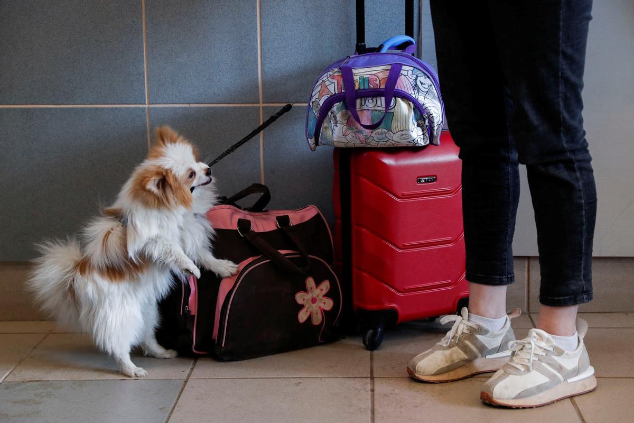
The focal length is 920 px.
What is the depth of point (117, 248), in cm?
226.5
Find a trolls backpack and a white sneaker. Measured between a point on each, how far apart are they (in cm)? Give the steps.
Trolls backpack: at (376, 100), depth ~ 227.1 cm
White sneaker: at (541, 372), depth ~ 202.7 cm
Offset in the image plane ~ 71.8 cm
Depth offset = 227.1 - 202.7 = 24.4 cm
Total distance = sqrt(offset in the image plane**2 + depth offset**2) = sqrt(71.8**2 + 24.4**2) = 75.8 cm
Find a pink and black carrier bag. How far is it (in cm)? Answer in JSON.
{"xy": [259, 286], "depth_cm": 237.1}
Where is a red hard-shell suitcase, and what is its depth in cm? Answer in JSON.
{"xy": [401, 233], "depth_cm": 236.9}
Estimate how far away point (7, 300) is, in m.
2.74
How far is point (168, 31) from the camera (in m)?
2.63
